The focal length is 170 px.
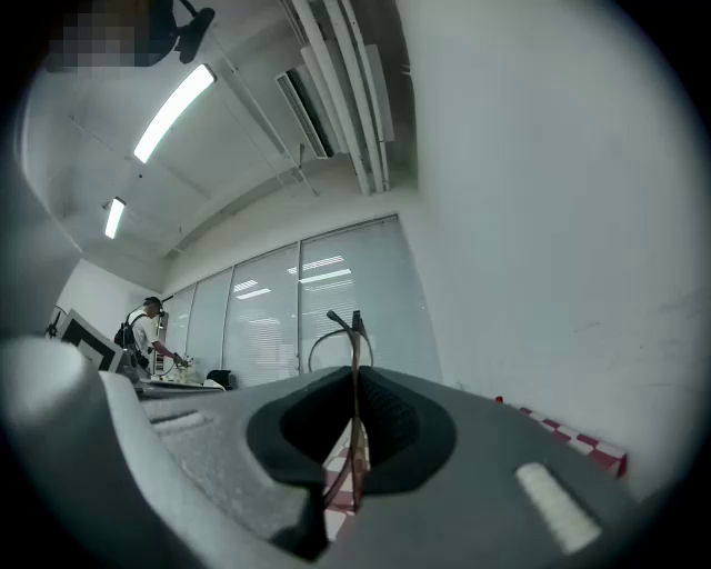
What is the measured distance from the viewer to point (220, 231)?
241.9 cm

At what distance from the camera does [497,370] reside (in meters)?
0.696

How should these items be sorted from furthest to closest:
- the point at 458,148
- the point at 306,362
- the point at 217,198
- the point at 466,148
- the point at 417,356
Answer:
1. the point at 217,198
2. the point at 306,362
3. the point at 417,356
4. the point at 458,148
5. the point at 466,148

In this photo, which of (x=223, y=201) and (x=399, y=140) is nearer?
(x=399, y=140)

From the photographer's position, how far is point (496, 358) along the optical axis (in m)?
0.713

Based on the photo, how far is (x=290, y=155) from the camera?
4.879 feet

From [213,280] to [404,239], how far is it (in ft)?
8.652

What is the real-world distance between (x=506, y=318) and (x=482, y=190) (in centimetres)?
59.9

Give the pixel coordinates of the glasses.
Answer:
(356, 338)

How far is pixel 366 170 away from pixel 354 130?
0.425 metres

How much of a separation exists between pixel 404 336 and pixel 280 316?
1.129m

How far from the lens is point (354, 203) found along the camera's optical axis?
171.8 cm

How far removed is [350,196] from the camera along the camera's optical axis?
1.783m

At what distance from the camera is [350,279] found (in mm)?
1440

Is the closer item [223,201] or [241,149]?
[241,149]

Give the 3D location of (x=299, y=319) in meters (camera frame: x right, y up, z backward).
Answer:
(-0.519, -0.304, -1.437)

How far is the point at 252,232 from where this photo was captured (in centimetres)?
206.7

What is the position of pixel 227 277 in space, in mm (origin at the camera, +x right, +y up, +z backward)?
(-1776, 112, -1955)
